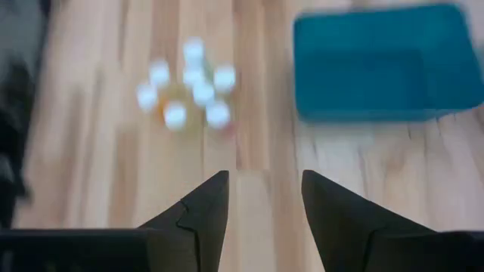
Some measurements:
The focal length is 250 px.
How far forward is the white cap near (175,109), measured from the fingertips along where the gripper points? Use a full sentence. The along-axis distance from the fingertips to the white cap near (175,109) works out to 18.2 cm.
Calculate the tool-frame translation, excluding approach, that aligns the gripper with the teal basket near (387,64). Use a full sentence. Move the gripper 18.3 cm to the right and 3.2 cm up.
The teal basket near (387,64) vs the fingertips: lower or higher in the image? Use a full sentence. In the image, the teal basket near (387,64) appears higher than the fingertips.
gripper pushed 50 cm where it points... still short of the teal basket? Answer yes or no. No
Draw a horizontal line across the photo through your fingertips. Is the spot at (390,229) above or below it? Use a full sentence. In the photo, the spot at (390,229) is below the fingertips.
